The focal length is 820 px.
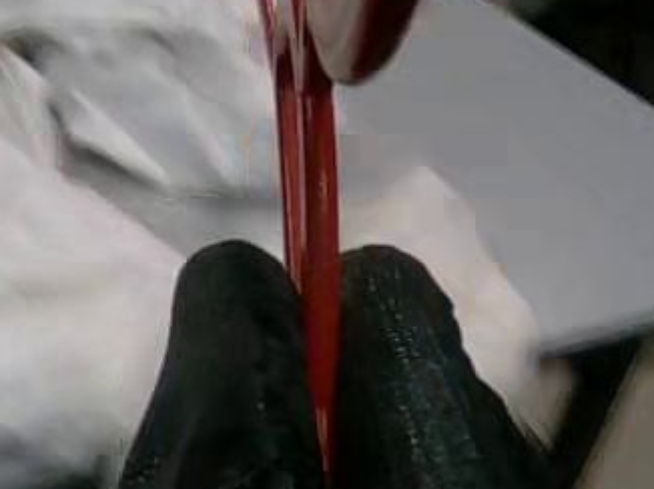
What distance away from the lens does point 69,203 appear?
0.36m

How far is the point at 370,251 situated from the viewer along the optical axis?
3.43 inches

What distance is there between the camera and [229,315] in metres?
0.07

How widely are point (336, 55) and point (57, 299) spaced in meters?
0.27

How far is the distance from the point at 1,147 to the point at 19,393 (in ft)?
0.50

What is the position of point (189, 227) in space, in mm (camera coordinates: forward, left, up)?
(354, 61, 7)

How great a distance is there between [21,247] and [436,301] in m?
0.28

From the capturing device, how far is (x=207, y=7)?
0.47m

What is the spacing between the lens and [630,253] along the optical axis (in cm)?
37.6

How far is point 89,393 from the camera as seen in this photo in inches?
10.74

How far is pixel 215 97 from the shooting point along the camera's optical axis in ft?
1.25

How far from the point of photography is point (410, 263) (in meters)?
0.09

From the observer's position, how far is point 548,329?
1.076ft

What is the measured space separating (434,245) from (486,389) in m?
0.29

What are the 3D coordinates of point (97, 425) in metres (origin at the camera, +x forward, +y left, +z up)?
(0.263, 0.075, -0.060)

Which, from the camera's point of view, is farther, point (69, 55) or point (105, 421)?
point (69, 55)

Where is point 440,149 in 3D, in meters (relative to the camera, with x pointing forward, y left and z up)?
(0.430, -0.058, 0.049)

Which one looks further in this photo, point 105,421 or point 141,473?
point 105,421

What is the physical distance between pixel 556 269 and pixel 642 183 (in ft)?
0.33

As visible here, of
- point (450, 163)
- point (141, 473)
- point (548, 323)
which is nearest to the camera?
point (141, 473)

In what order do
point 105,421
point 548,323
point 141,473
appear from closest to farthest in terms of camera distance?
point 141,473 → point 105,421 → point 548,323

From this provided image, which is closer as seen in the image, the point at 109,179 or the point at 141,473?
the point at 141,473
